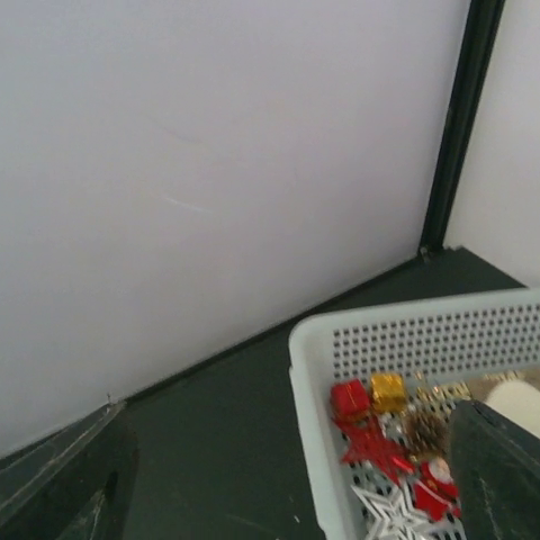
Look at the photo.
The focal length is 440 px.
The horizontal and vertical correction to target the silver star @ (398, 520) is 100 mm to the right and 299 mm down.
The side offset from the fingertips to the red star @ (370, 447) works out to 83 mm to the right.
The red star @ (370, 447) is at a depth of 436 mm.
To line the gripper up with the basket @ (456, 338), it needs to move 188 mm to the right.
For the fingertips to be even with the silver star @ (398, 520), the arm must advance 184 mm.
